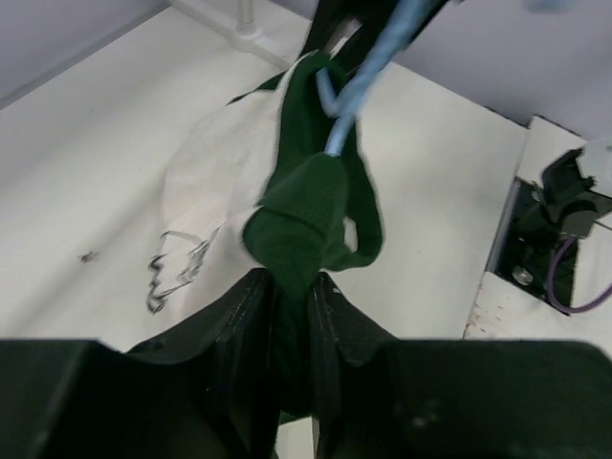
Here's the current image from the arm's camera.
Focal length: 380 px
Prompt: which one closer to camera, pixel [124, 72] or pixel [332, 215]?
Response: pixel [332, 215]

Prompt: What's farther from the viewpoint: pixel [112, 328] or pixel [19, 26]?
Response: pixel [19, 26]

Prompt: Where along the depth axis is pixel [118, 233], counting from the camera?
Response: 0.461 m

Prompt: distance camera pixel [51, 102]
Response: 0.545 m

Prompt: Range to pixel [428, 167]?
Response: 0.605 m

Prompt: Taking depth into account, what's the distance between pixel [112, 328] and pixel [19, 26]?
Response: 0.458 m

Prompt: Could you work out the distance between pixel [118, 233] and pixel [428, 167]?
Response: 0.470 m

